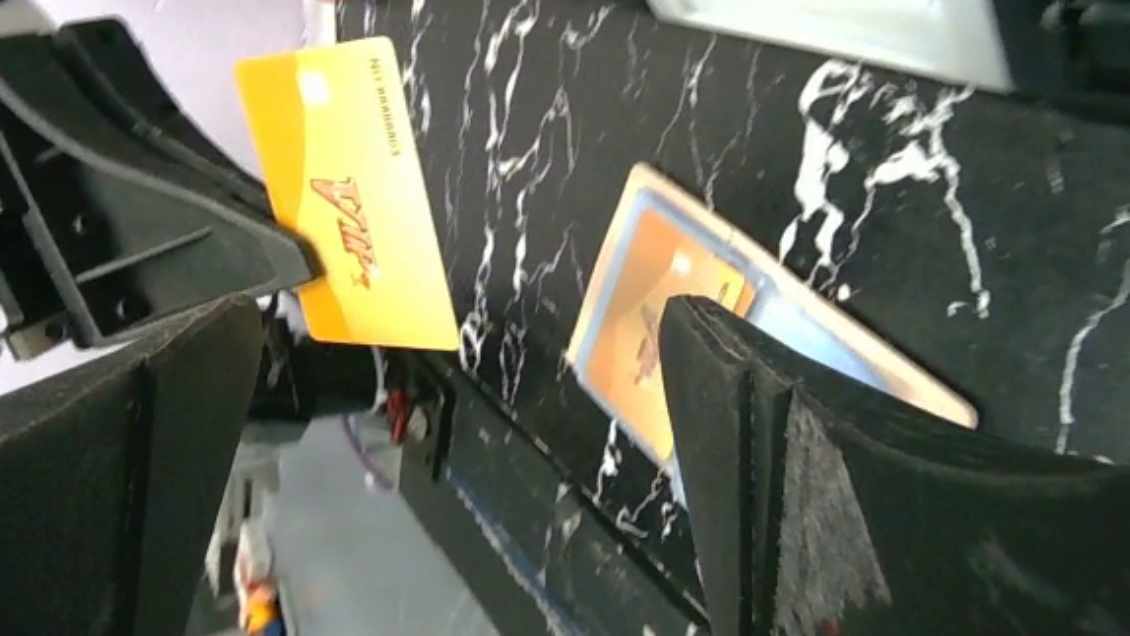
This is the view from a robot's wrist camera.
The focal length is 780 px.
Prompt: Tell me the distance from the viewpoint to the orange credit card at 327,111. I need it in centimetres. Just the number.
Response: 20.1

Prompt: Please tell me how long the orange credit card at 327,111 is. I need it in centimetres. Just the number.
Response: 8.3

